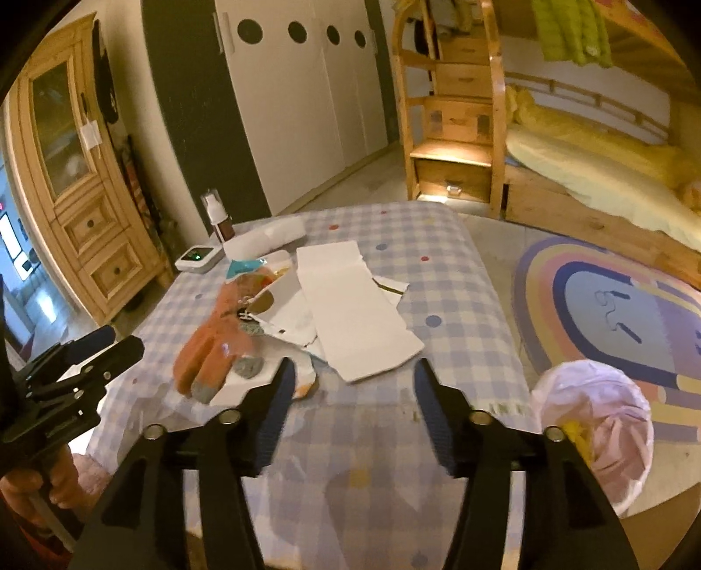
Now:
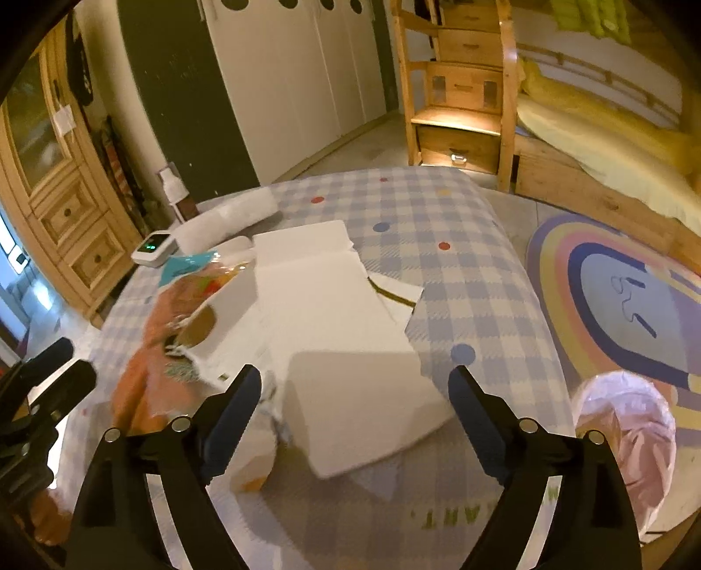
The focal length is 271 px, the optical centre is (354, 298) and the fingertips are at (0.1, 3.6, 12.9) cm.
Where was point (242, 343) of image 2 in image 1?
[293, 312]
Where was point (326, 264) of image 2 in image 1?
[345, 269]
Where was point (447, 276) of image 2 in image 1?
[425, 277]
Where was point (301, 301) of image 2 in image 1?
[329, 290]
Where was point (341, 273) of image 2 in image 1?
[354, 275]
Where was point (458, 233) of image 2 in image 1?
[436, 250]
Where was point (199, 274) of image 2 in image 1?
[254, 273]
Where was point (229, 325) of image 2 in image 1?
[283, 303]
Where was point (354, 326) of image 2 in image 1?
[364, 305]
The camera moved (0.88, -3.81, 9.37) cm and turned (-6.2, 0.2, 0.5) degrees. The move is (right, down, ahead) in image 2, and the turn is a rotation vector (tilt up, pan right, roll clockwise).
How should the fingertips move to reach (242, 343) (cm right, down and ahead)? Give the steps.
In image 1: (293, 312)
Lens distortion: small
Corrected for the turn = (293, 312) rotated by (6.2, -0.2, -0.5) degrees = (292, 283)
Parallax in y = 283 - 343 = -60 px
Pixels from centre = 283 - 298 = -15 px
Depth = (focal length * move down - pixels from centre * move ahead) / parallax = (271 * (-3.81) - (-15) * 9.37) / (-60) = (-1032.51 - (-140.55)) / (-60) = -891.96 / (-60) = 14.9 cm
Right of the camera ≈ -6.6 cm
Down from the camera ≈ 2.7 cm
Offset = (right, down, depth) - fingertips = (-6.6, 2.7, 14.9) - (0.1, 3.6, 12.9) = (-6.7, -0.9, 2.0) cm
If I closed now, would that point be between the fingertips? no
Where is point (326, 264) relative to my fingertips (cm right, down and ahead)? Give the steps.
In image 1: (345, 269)
Lens distortion: small
Corrected for the turn = (345, 269) rotated by (6.2, -0.2, -0.5) degrees = (343, 239)
Parallax in y = 239 - 264 = -25 px
Pixels from centre = 239 - 298 = -59 px
Depth = (focal length * move down - pixels from centre * move ahead) / parallax = (271 * (-3.81) - (-59) * 9.37) / (-25) = (-1032.51 - (-552.83)) / (-25) = -479.68 / (-25) = 19.2 cm
Right of the camera = (x - centre x) * depth / focal length = (326 - 354) * 19.2 / 271 = -2.0 cm
Down from the camera = (y - centre y) * depth / focal length = (264 - 298) * 19.2 / 271 = -2.4 cm
Offset = (right, down, depth) - fingertips = (-2.0, -2.4, 19.2) - (0.1, 3.6, 12.9) = (-2.1, -6.0, 6.3) cm
If I closed now, would that point be between the fingertips? no
